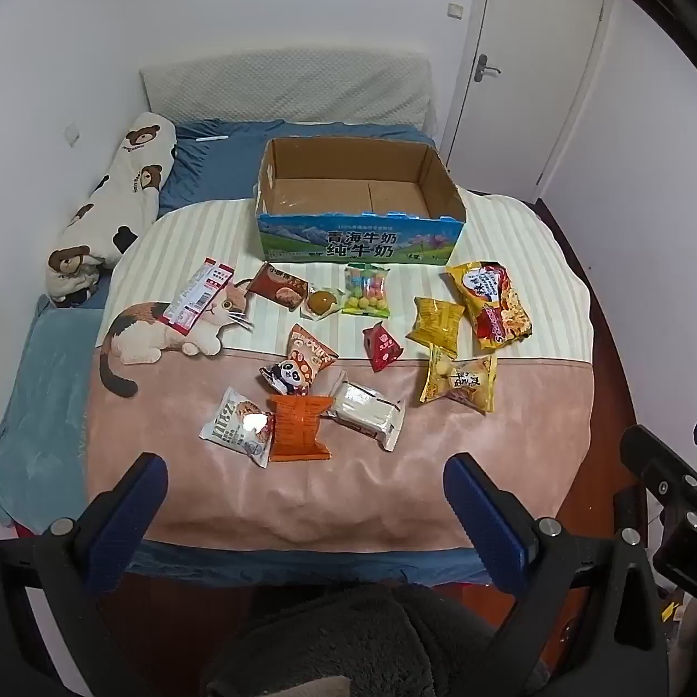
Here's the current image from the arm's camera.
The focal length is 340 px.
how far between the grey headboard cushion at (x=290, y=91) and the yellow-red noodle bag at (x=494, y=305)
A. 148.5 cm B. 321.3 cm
A.
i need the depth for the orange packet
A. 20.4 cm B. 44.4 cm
B.
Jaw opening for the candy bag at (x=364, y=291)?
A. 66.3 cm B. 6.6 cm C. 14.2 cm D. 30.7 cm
B.
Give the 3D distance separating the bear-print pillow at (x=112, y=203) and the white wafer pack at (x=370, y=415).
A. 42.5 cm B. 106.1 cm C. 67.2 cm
B.
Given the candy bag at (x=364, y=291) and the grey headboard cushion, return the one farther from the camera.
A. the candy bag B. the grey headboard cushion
B.
